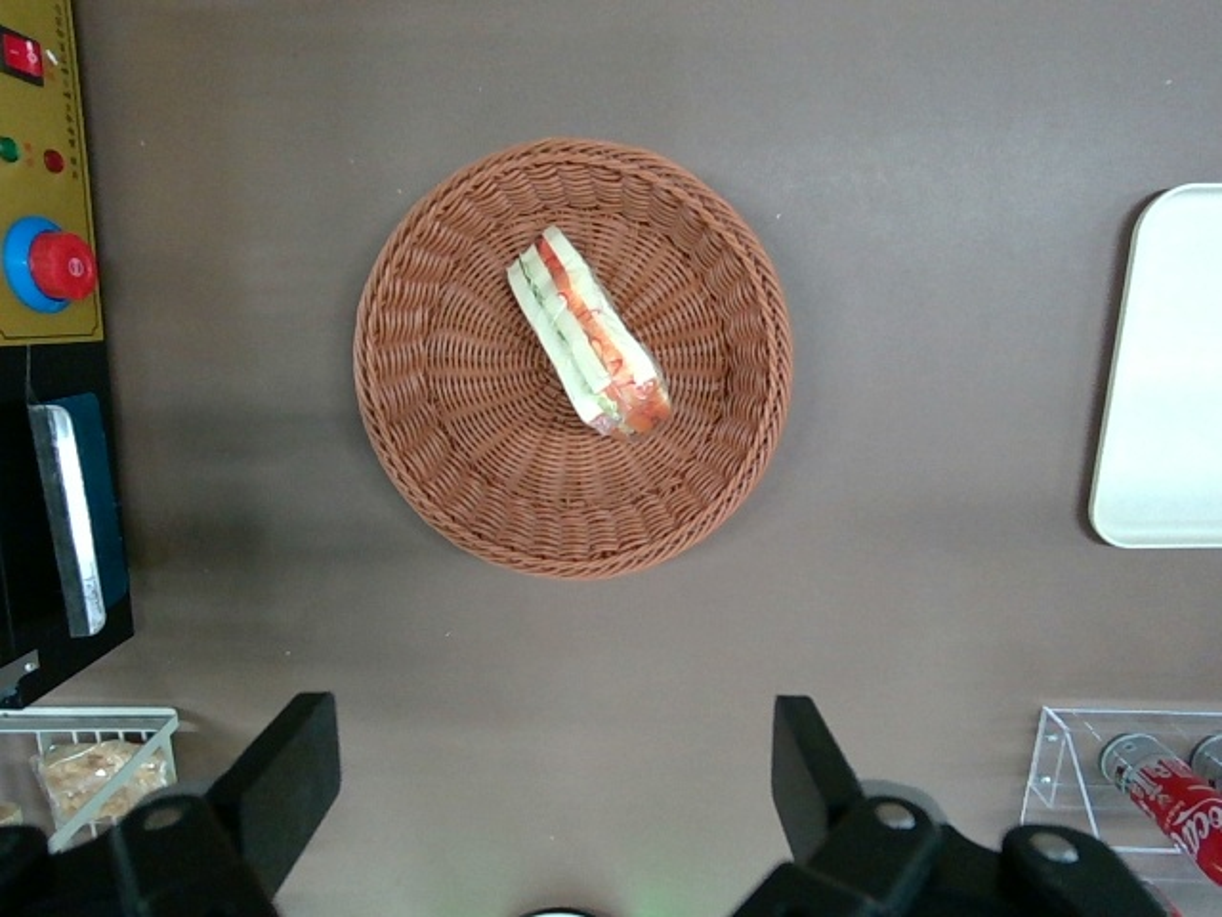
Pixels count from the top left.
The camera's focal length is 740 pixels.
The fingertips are 40.4 centimeters off the work surface.
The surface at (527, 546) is 4.5 centimeters above the work surface.
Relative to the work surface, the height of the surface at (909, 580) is 0.0 centimeters.
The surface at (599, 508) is 1.6 centimeters above the work surface.
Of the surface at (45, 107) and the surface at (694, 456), the surface at (694, 456) is lower.
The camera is 54.9 centimeters above the work surface.
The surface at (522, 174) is 4.0 centimeters above the work surface.
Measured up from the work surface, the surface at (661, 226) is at 1.8 centimeters.
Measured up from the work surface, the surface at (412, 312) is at 2.1 centimeters.
